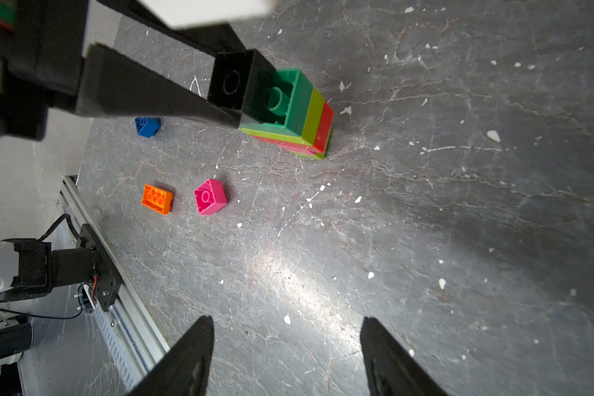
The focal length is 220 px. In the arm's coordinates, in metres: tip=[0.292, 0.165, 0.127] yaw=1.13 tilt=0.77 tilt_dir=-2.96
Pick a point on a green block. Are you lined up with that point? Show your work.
Green block: at (316, 104)
Spot straight below the gripper: (358, 278)
Gap right in the image ≈ -0.009 m
Gap up in the image ≈ 0.123 m
Image right, in the arm's axes = (cos(yaw), sin(yaw)) = (cos(1.13), sin(1.13)) = (0.427, 0.904)
Image up, in the arm's axes = (-sin(yaw), cos(yaw)) = (-0.904, 0.427)
Move = gap right * image right + gap up * image up = -0.009 * (0.427, 0.904) + 0.123 * (-0.904, 0.427) = (-0.115, 0.044) m
Goal = tip + move = (0.292, 0.165) + (-0.115, 0.044) = (0.177, 0.209) m
Length of the move = sqrt((-0.115)^2 + 0.044^2) = 0.123 m
Lined up (within 0.02 m)? 0.123 >= 0.02, so no
